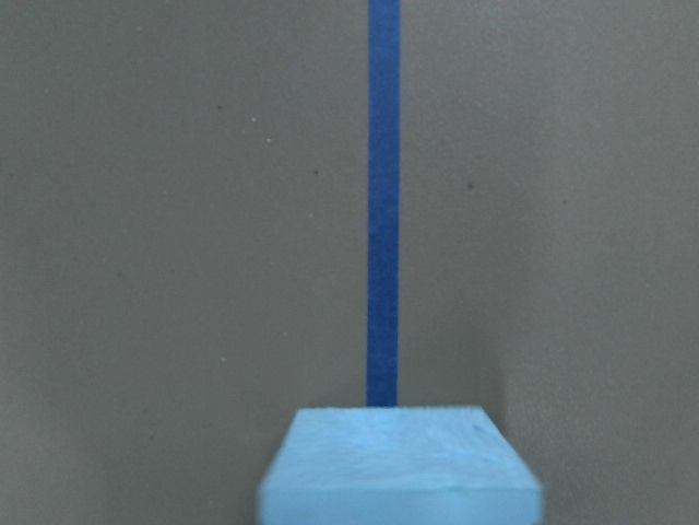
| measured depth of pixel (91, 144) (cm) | 16 |
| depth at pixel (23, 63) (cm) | 16 |
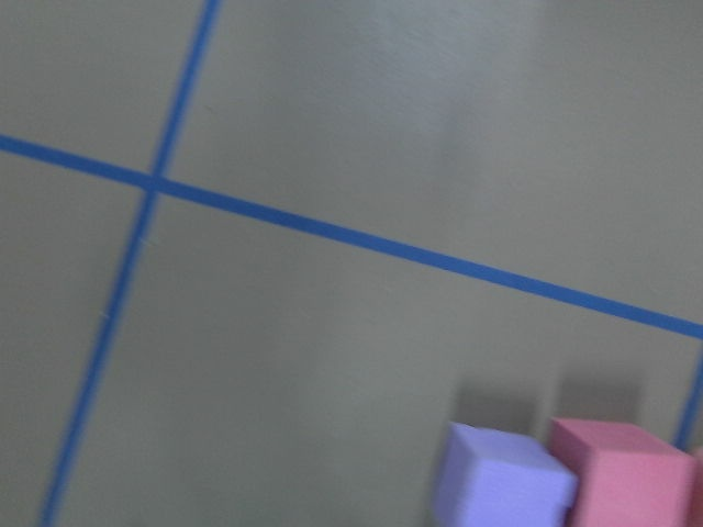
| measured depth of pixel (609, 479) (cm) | 30 |
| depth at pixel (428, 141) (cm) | 34 |
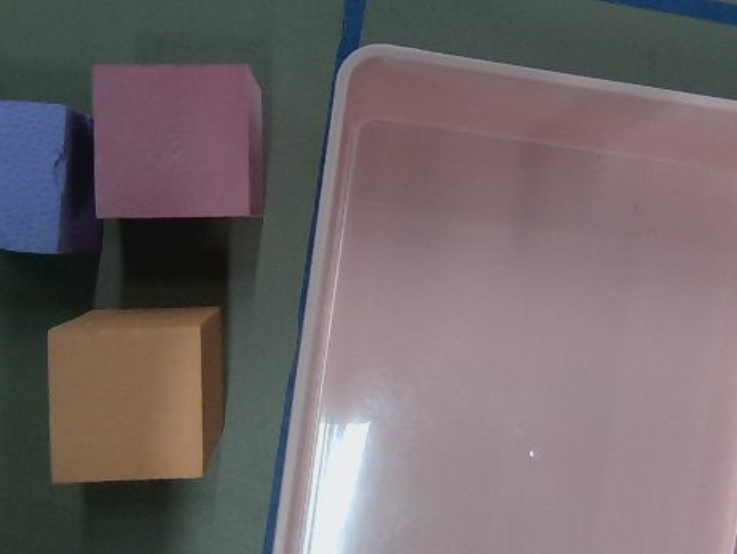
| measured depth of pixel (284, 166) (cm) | 35 |
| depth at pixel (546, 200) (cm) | 36 |
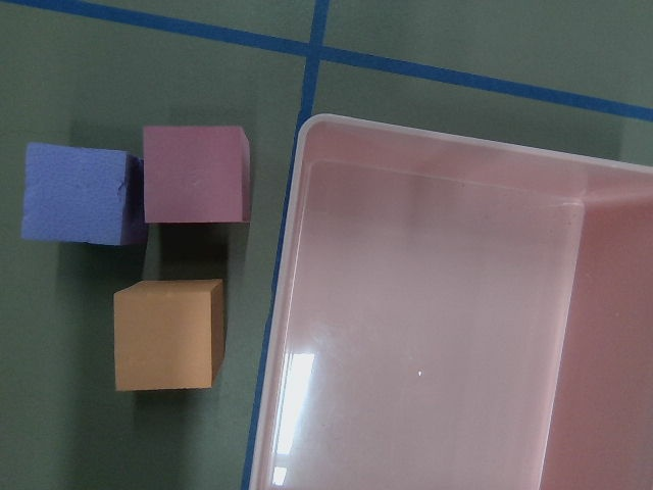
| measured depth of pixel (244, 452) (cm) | 36 |
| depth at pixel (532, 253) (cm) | 37 |
